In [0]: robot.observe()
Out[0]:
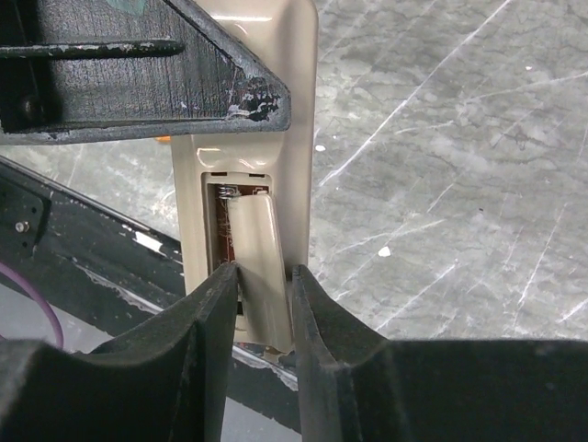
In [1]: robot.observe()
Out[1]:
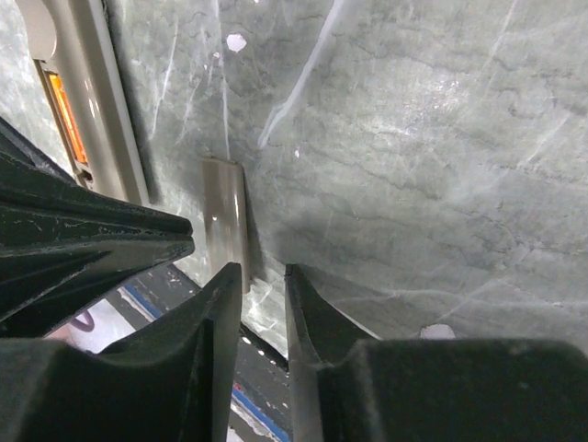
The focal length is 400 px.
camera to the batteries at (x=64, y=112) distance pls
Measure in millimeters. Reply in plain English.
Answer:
Looking through the camera, the batteries at (x=64, y=112) are about 180 millimetres away.
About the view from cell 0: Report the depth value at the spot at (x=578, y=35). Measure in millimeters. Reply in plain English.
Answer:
The spot at (x=578, y=35) appears at a camera distance of 305 millimetres.
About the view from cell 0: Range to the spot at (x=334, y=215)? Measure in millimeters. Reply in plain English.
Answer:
The distance between the camera and the spot at (x=334, y=215) comes out to 356 millimetres.
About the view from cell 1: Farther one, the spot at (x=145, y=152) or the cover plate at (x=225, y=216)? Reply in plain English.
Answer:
Of the pair the spot at (x=145, y=152) and the cover plate at (x=225, y=216), the one farther out is the spot at (x=145, y=152).
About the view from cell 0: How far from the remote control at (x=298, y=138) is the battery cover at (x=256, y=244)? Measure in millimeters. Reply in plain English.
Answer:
The distance from the battery cover at (x=256, y=244) to the remote control at (x=298, y=138) is 39 millimetres.
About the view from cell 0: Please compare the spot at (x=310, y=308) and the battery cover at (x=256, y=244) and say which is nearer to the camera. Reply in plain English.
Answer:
Between the spot at (x=310, y=308) and the battery cover at (x=256, y=244), the one closer to the camera is the spot at (x=310, y=308).
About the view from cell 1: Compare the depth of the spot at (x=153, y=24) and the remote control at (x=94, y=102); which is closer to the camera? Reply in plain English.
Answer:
Between the spot at (x=153, y=24) and the remote control at (x=94, y=102), the lens is nearest to the spot at (x=153, y=24).
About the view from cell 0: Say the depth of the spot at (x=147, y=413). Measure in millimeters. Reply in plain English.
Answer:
The spot at (x=147, y=413) appears at a camera distance of 55 millimetres.
